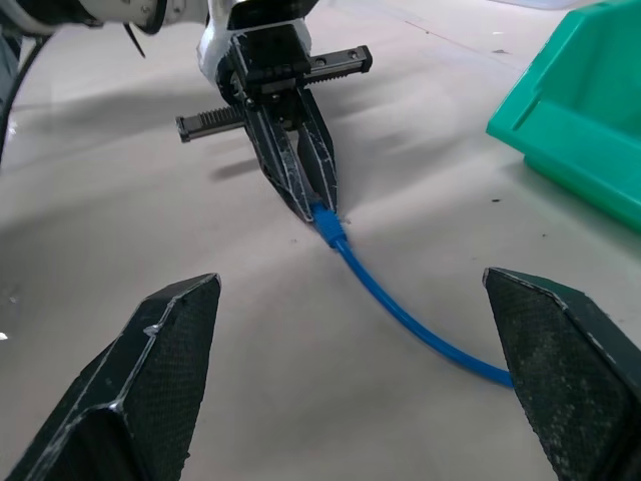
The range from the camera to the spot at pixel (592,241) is 162 mm.
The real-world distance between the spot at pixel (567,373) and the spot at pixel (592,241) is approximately 119 mm.
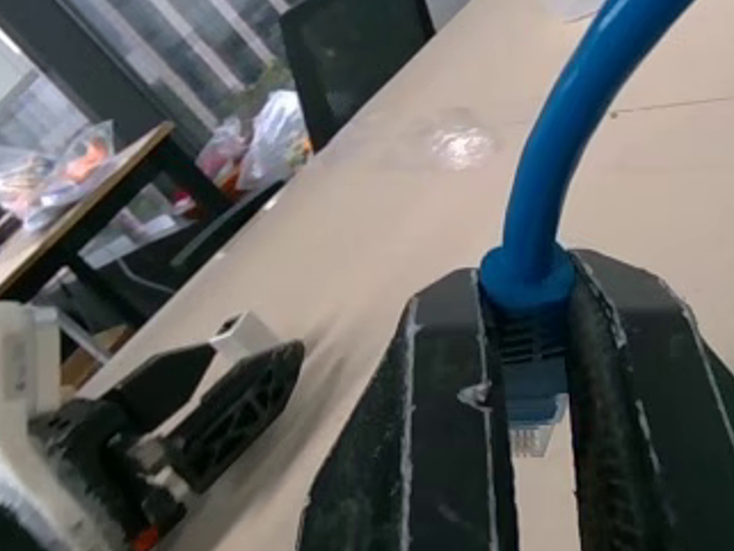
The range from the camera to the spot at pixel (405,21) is 922 mm.
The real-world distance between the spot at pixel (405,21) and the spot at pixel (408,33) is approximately 12 mm.
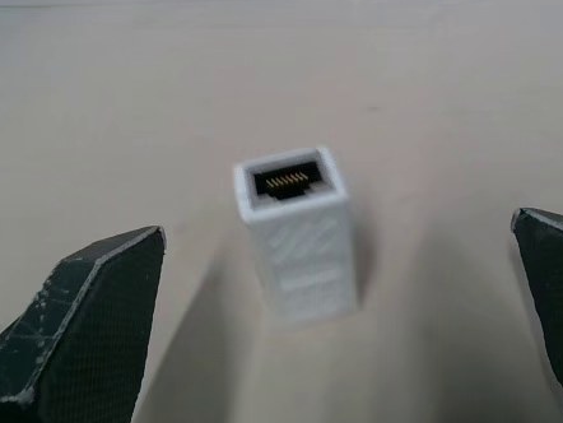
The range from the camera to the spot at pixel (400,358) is 92 mm.
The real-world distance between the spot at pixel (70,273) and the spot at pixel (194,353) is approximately 33 mm.
